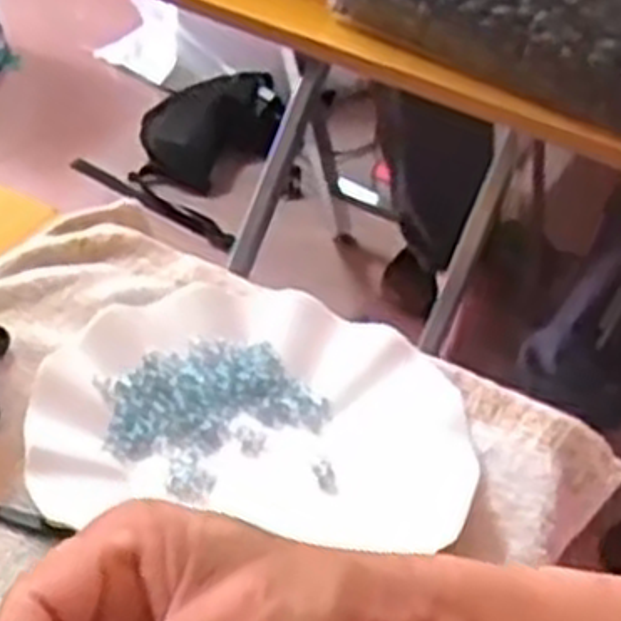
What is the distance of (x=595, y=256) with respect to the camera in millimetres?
1556

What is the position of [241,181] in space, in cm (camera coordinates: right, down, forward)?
(-9.2, -17.3, 161.0)

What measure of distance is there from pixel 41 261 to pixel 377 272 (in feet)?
3.197

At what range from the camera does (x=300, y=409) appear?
55.0 cm

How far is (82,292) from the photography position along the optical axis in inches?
23.80

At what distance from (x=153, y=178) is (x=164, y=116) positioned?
0.087 meters

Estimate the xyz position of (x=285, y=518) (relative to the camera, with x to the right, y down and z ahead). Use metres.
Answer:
(-0.011, 0.085, 0.506)

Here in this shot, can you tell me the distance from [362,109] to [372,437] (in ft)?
3.095

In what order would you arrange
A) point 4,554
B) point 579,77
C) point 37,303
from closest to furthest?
point 4,554 → point 37,303 → point 579,77

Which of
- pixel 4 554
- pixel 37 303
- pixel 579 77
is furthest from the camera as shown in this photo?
pixel 579 77

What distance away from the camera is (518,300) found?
1566 millimetres

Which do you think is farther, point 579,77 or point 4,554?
point 579,77

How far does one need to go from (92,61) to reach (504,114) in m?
1.205

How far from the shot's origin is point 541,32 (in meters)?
0.830

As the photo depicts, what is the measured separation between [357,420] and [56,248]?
0.615 ft

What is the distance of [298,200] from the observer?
152.2cm

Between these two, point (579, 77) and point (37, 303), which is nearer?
point (37, 303)

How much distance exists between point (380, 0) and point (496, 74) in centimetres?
9.9

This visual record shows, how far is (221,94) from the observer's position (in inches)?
63.51

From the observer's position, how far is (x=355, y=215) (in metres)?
1.519

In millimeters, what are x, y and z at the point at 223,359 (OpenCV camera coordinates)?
(-41, 22, 558)

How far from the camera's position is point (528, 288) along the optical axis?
1.556 metres
